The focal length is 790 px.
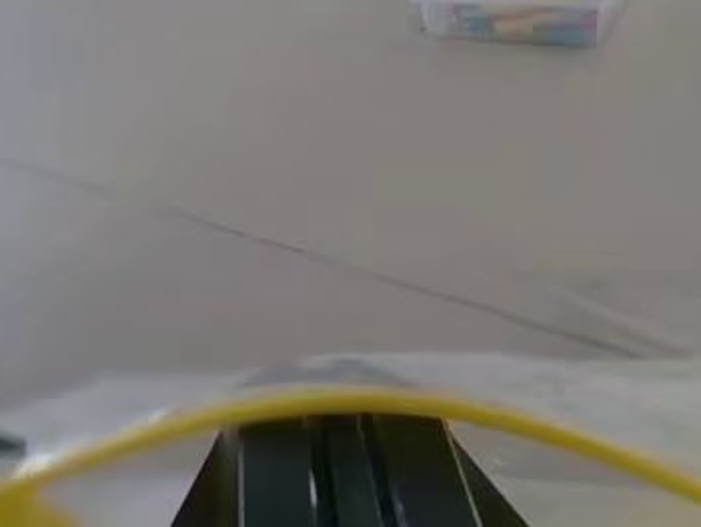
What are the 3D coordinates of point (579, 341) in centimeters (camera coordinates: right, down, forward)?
(6.6, 2.3, 24.2)

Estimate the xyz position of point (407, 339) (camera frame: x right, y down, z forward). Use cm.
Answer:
(1.7, 2.4, 24.8)

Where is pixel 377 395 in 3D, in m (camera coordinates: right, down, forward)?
(0.002, 0.013, 0.080)

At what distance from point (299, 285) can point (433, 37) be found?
203 mm

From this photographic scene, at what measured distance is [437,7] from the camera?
41.6cm

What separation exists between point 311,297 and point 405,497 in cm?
20.1

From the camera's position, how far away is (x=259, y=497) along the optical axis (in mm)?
67

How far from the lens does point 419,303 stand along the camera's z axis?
10.30 inches

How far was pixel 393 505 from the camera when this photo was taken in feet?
0.225

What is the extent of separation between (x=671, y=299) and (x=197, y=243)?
163 millimetres

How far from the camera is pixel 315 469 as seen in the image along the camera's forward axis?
0.239 ft

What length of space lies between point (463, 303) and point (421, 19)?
22.8 centimetres

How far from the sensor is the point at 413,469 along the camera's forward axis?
2.82 inches

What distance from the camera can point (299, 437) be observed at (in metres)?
0.075

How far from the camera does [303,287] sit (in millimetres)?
274

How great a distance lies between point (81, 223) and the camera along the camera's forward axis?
0.324m
